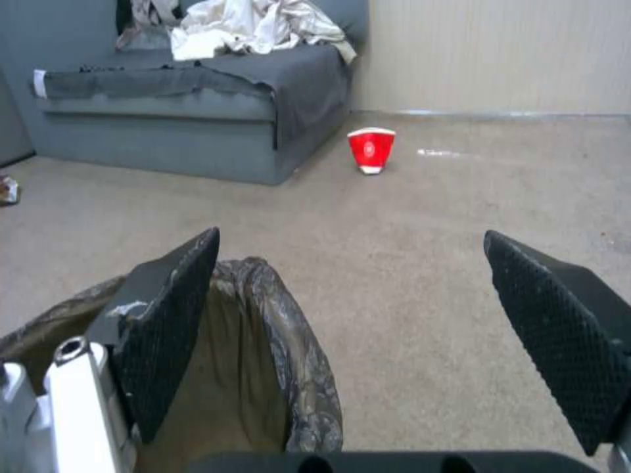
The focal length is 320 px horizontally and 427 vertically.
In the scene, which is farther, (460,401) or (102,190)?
(102,190)

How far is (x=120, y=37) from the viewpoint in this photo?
5.266ft

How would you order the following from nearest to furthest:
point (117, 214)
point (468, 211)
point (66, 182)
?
1. point (468, 211)
2. point (117, 214)
3. point (66, 182)

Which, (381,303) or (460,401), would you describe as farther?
(381,303)

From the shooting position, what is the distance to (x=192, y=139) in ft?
3.645

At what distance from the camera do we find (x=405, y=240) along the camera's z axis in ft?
2.547

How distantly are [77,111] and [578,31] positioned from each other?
193.4 cm

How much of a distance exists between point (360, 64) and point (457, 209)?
87.6 cm

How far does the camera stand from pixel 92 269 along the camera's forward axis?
0.813 metres

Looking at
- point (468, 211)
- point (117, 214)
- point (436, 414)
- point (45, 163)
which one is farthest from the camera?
point (45, 163)

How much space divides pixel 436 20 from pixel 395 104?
0.302 meters

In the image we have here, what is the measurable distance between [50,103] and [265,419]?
5.208 feet

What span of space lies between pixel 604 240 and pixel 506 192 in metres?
0.240

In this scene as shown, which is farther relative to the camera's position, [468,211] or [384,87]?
[384,87]

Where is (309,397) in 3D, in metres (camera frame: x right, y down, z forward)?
(-0.003, 0.070, 0.191)

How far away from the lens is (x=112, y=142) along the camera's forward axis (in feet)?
4.244

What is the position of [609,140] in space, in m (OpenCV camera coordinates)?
(0.991, -0.253, 1.077)

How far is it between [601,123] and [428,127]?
2.026 ft

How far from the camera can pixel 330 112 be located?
1226 mm

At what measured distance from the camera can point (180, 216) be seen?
972mm

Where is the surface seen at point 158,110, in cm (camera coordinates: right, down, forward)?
(-53.6, -33.5, 110.0)

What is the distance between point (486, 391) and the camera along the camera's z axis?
0.465 m

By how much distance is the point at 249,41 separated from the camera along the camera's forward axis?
116.4cm
